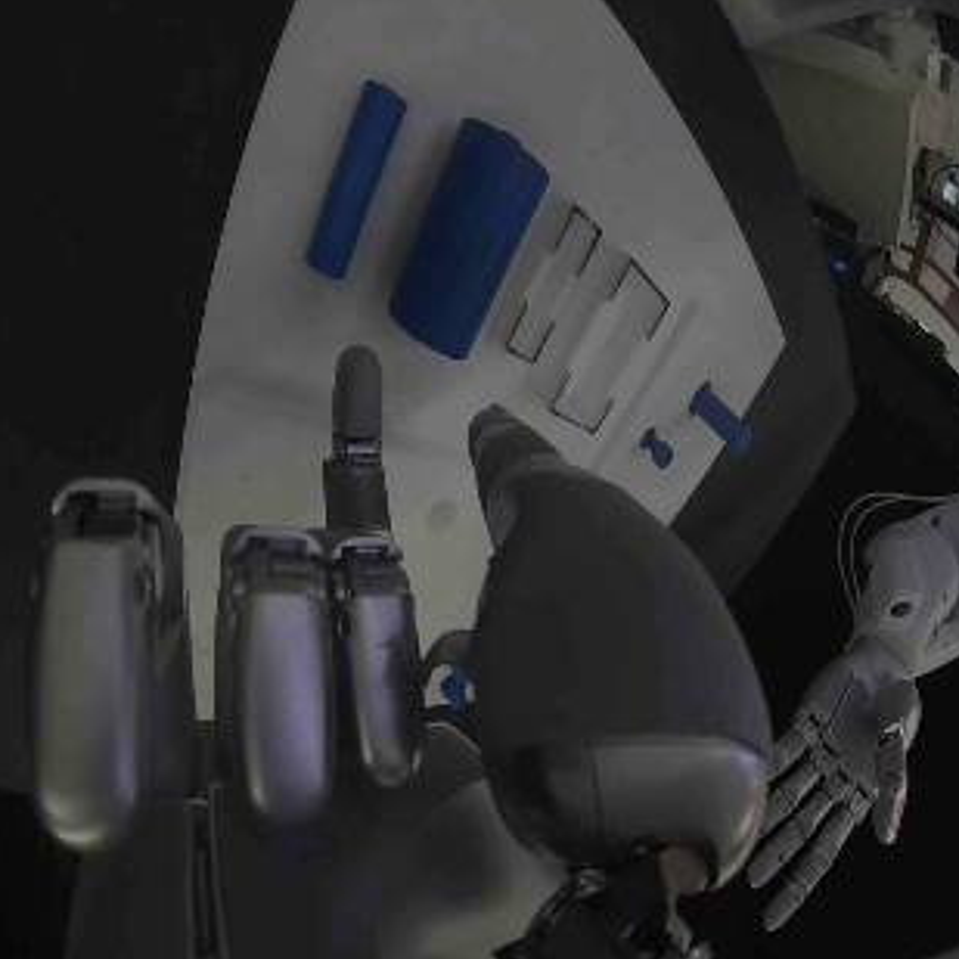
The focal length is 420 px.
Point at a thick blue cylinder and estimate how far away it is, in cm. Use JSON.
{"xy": [485, 197], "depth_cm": 11.5}
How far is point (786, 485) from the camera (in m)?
0.43
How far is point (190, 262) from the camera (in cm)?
11.7
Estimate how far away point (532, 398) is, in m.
0.20
